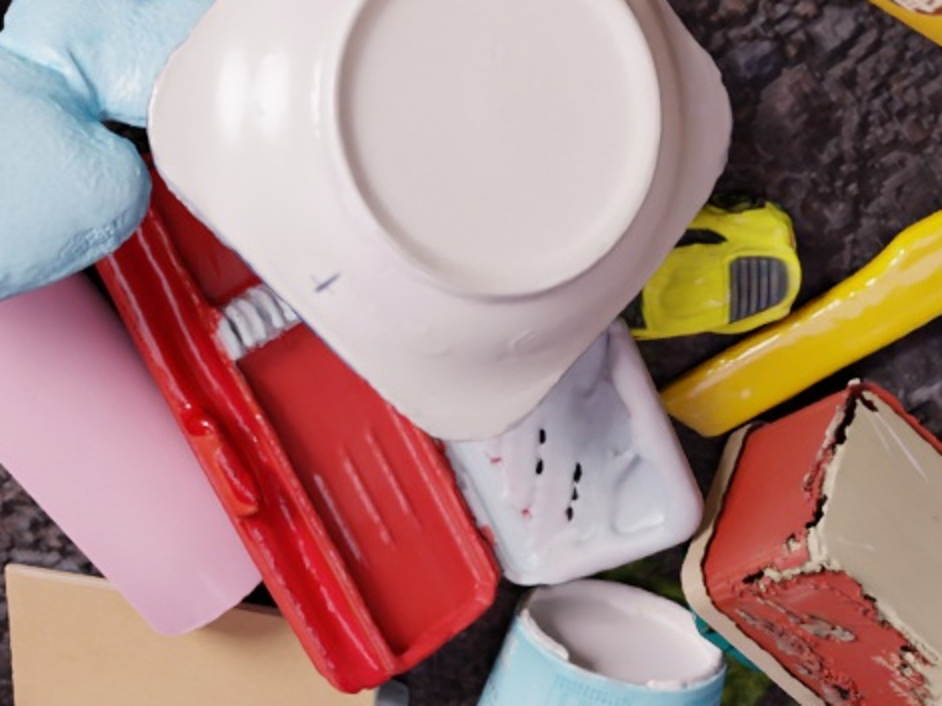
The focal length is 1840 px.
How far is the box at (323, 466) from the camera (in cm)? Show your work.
Edges: (154, 176), (422, 658)
True span ≈ 18.6 cm
Apparent span = √((422 − 154)² + (658 − 176)²) = 551 px
Distance from the camera = focal length × true span ÷ apparent span = 1840 × 18.6 ÷ 551 = 62.1 cm
